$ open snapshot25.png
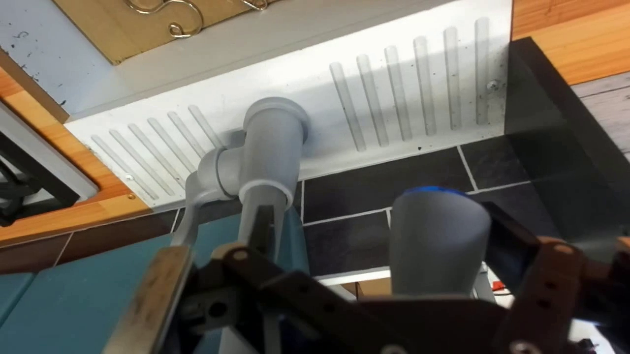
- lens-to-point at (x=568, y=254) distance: 11.2 cm
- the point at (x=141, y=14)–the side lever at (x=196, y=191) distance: 18.0 cm
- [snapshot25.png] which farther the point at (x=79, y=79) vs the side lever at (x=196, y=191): the point at (x=79, y=79)
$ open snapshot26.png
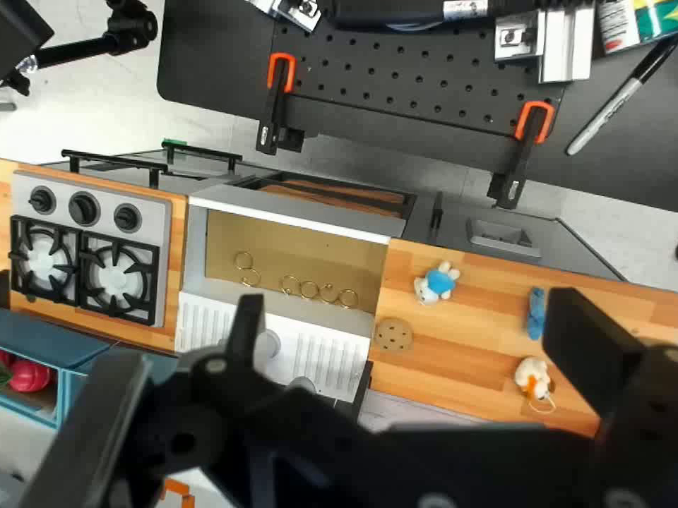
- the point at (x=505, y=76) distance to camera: 50.7 cm
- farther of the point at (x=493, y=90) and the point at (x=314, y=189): the point at (x=314, y=189)
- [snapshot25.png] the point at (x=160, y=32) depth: 32.8 cm
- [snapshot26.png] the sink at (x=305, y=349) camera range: 83.9 cm
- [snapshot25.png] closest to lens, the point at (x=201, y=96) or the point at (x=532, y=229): the point at (x=532, y=229)
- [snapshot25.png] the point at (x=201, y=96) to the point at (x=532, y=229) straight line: 24.3 cm
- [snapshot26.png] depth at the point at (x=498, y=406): 75.8 cm
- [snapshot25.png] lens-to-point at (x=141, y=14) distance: 31.6 cm
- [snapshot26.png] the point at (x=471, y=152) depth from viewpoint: 54.4 cm
